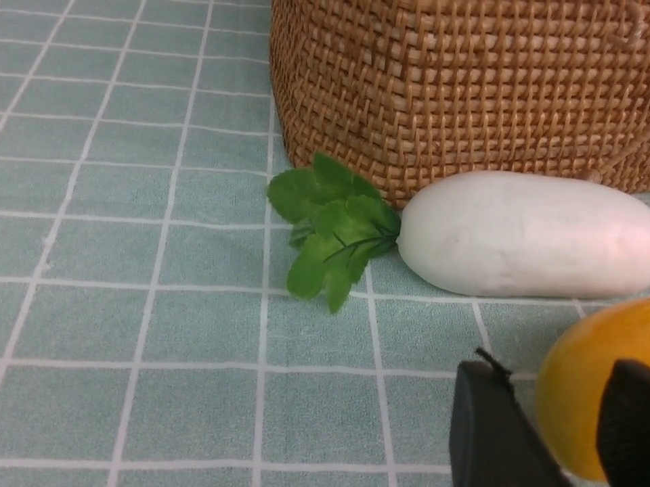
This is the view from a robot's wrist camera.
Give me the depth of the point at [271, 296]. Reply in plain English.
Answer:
Roughly 26.2 centimetres.
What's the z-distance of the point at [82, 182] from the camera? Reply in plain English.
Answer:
30.0 centimetres from the camera.
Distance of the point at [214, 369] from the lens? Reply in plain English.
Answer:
I'd estimate 23.2 centimetres.
